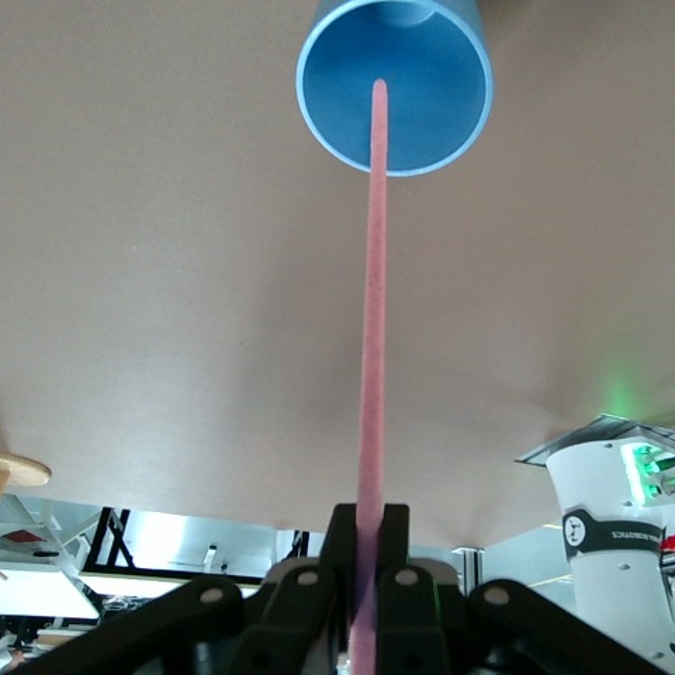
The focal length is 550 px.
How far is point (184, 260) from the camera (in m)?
0.456
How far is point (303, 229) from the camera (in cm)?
42.1
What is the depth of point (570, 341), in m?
0.544
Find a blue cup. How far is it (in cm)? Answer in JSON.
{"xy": [423, 45], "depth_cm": 24.4}
